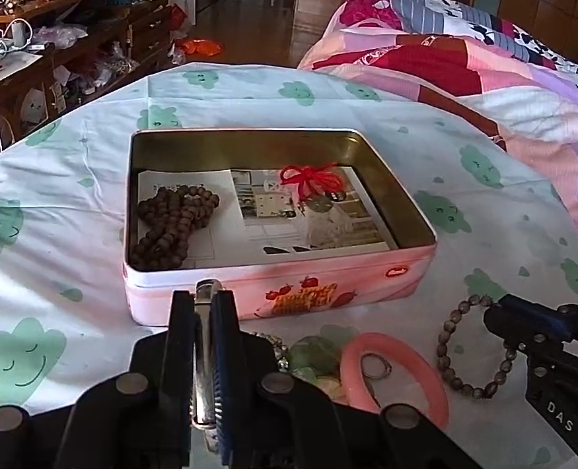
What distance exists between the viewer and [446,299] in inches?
11.08

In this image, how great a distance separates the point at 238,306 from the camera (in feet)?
0.755

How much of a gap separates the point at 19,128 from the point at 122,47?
2.335ft

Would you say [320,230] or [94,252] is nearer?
[94,252]

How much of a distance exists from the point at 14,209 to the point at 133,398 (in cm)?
25.2

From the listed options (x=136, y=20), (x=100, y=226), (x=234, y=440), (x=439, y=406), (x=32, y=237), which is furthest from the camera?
(x=136, y=20)

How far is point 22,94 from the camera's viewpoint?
98.4cm

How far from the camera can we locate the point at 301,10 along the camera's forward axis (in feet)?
9.251

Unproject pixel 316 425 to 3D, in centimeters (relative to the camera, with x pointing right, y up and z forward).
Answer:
(0.6, -3.5, 7.0)

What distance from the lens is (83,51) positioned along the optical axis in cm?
123.3

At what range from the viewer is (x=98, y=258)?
247 millimetres

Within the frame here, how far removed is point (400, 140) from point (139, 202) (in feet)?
0.972

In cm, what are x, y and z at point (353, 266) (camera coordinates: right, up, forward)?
(3.8, -1.9, 23.5)

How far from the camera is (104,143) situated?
1.106ft

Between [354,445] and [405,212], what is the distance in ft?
0.780

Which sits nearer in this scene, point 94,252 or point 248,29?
point 94,252

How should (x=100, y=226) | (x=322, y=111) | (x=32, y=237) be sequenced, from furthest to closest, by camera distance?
1. (x=322, y=111)
2. (x=100, y=226)
3. (x=32, y=237)

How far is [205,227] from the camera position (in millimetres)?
291

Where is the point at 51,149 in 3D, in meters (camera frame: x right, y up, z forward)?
(-0.210, 0.075, 0.312)

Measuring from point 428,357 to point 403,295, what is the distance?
4.9 cm

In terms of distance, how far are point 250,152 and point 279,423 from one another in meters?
0.284

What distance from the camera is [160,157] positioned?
314 millimetres
